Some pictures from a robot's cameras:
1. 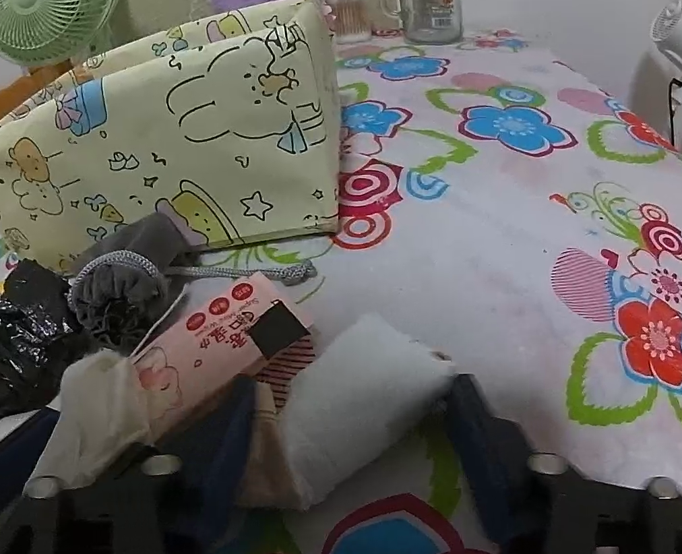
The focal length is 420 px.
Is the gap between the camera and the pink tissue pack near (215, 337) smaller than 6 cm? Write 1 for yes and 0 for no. 0
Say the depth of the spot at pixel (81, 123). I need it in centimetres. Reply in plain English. 14.1 cm from the camera.
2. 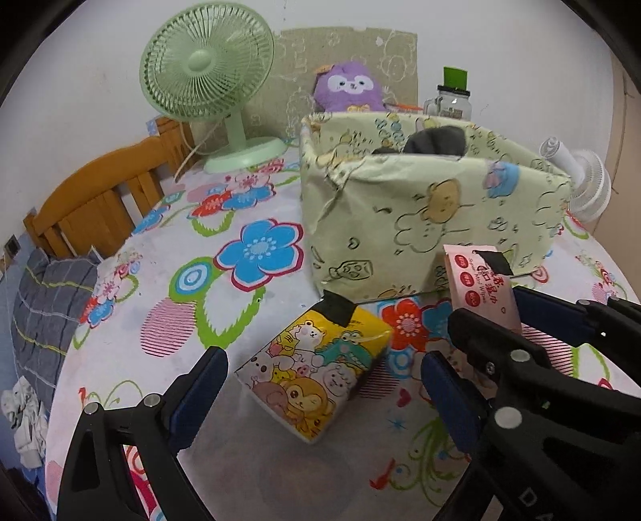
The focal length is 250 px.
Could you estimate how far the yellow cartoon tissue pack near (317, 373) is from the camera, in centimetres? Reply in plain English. Approximately 10.7 cm.
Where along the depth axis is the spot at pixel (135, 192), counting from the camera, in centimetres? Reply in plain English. Close to 51.2 cm.
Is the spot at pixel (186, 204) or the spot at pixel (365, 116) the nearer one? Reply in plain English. The spot at pixel (365, 116) sits closer.
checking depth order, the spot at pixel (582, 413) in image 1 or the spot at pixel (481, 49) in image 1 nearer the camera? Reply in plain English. The spot at pixel (582, 413) in image 1 is in front.
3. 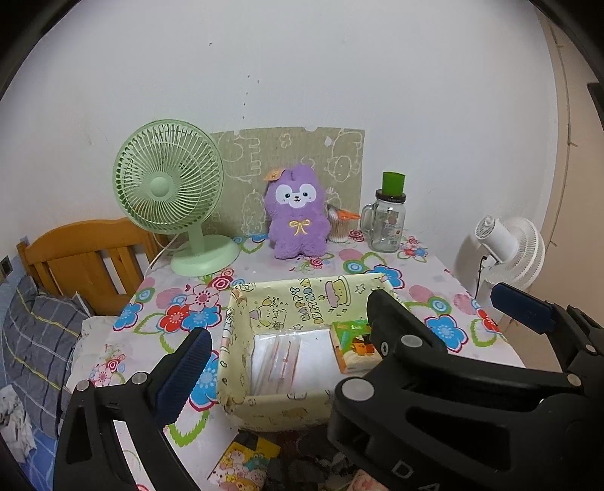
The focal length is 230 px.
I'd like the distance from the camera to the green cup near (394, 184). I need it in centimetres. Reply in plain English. Maybe 45.8 cm.
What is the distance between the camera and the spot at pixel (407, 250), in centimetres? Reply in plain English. 54.3 cm.
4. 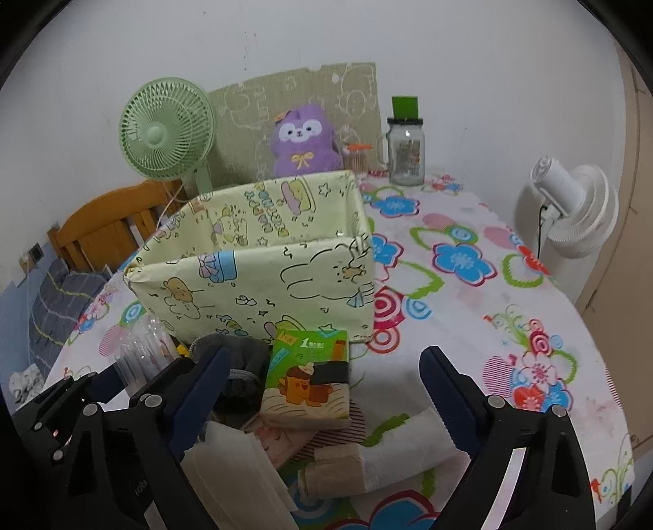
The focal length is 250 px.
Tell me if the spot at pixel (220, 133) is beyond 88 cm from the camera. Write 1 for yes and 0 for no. 0
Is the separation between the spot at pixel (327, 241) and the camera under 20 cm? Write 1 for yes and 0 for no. 1
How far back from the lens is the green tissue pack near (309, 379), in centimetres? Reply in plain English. Approximately 14.6 cm.
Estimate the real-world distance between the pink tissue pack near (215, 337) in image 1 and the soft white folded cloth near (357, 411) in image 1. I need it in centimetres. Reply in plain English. Close to 6.1 cm.
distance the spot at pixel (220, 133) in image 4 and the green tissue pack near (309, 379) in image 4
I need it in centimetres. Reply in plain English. 63.2 cm
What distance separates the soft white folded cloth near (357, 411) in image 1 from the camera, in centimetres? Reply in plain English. Close to 10.7 cm.
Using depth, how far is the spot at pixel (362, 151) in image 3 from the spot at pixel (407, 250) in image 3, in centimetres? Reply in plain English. Just about 28.0 cm.
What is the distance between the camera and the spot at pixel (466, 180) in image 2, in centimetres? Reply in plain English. About 9.4 cm from the camera.
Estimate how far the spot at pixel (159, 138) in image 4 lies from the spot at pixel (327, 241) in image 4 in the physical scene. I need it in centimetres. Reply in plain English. 41.7 cm
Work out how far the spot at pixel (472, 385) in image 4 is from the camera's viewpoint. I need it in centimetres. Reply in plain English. The depth is 7.5 cm.
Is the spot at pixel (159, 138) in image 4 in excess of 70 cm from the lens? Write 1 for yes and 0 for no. 0
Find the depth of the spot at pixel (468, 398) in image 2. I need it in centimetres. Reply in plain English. Maybe 6.4 cm.
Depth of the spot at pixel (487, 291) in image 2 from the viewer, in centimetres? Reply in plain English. About 10.3 cm.
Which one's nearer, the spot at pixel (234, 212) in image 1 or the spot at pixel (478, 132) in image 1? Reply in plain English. Looks like the spot at pixel (234, 212) in image 1.
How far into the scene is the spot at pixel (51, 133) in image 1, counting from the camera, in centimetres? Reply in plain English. Maybe 14.0 cm.
